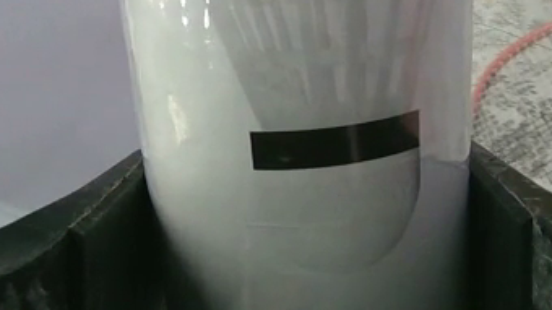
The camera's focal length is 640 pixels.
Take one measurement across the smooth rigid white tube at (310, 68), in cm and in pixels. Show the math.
True size ≈ 5.5 cm
Endpoints: (133, 68), (468, 68)
Size in pixels = 468 − 133 = 335 px
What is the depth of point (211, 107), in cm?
9.4
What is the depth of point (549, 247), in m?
0.086
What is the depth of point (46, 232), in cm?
9.0
